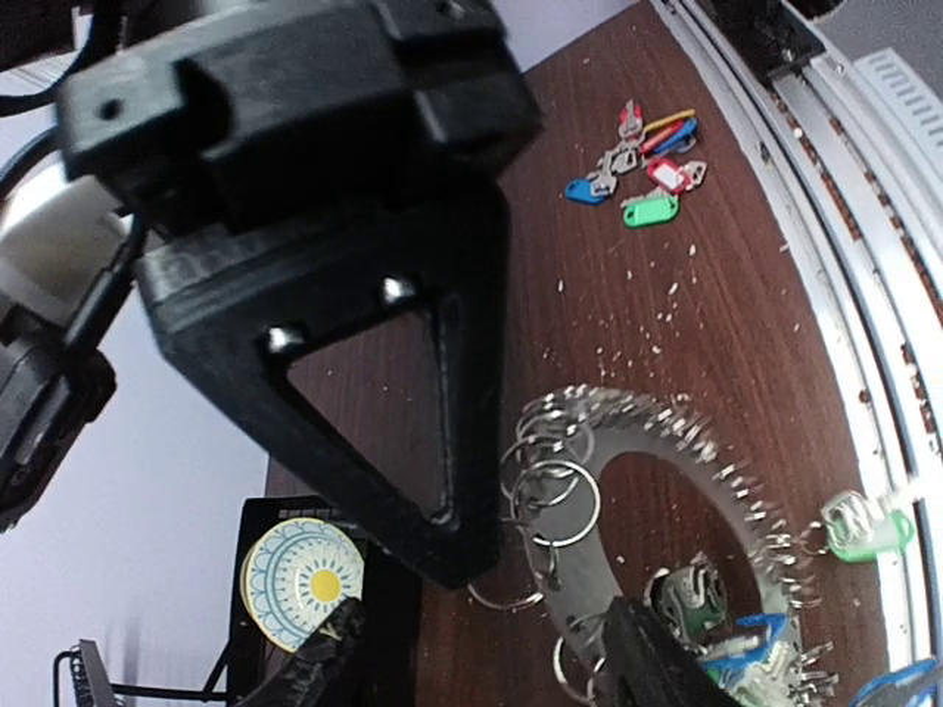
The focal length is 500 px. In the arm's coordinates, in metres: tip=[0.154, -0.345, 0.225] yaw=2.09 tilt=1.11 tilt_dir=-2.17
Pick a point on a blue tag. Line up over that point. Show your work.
Blue tag: at (578, 192)
Spot straight below the gripper: (742, 600)
Error right in the picture ≈ -0.067 m
Error up in the picture ≈ 0.347 m
Picture right, in the arm's axes = (cos(yaw), sin(yaw)) = (cos(2.09), sin(2.09)) = (-0.496, 0.868)
Picture up, in the arm's axes = (-sin(yaw), cos(yaw)) = (-0.868, -0.496)
Move = error right × picture right + error up × picture up = -0.067 × (-0.496, 0.868) + 0.347 × (-0.868, -0.496) = (-0.268, -0.230) m
Goal = tip + move = (0.154, -0.345) + (-0.268, -0.230) = (-0.114, -0.575) m
Distance to move = √((-0.268)² + (-0.230)²) = 0.353 m
Already lined up (within 0.02 m)? 0.353 ≥ 0.02, so no
